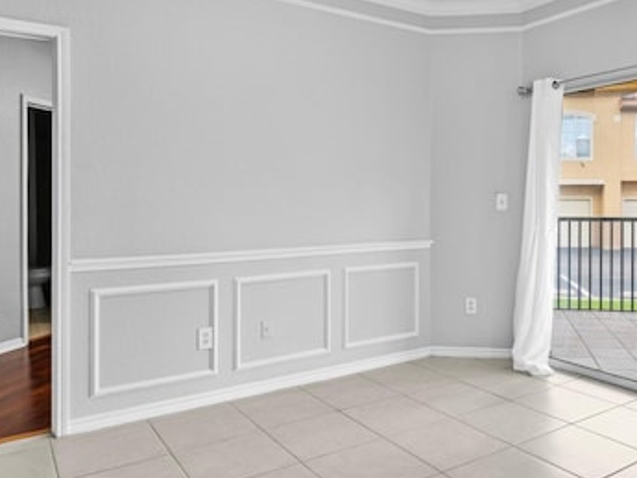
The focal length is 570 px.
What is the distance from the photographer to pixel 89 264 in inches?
133

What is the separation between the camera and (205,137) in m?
3.64

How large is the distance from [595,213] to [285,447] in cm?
286

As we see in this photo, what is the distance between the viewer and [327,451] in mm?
3008

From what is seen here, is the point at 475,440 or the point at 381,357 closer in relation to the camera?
the point at 475,440

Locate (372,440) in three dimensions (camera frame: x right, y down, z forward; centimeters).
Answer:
(30, 106, 310)

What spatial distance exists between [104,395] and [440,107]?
299 cm

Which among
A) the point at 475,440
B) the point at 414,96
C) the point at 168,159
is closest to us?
the point at 475,440

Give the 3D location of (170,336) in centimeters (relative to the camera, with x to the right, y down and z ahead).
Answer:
(-84, 57, 362)

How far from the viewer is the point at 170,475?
288 centimetres

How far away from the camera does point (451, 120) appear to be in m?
4.37

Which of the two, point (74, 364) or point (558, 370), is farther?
point (558, 370)

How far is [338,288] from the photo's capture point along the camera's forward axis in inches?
164

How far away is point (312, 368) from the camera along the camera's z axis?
13.4 ft

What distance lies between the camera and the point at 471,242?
4.41 m

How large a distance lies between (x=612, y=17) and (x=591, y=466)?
9.20ft

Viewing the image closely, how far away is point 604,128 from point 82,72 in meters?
3.38

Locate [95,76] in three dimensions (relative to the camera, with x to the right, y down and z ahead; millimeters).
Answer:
(-1201, -904, 3339)

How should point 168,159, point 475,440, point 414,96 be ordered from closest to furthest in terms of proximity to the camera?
1. point 475,440
2. point 168,159
3. point 414,96

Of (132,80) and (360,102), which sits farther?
(360,102)

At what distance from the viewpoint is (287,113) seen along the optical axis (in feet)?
12.8

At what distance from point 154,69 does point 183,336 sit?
159cm

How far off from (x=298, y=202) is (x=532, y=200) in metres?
1.70
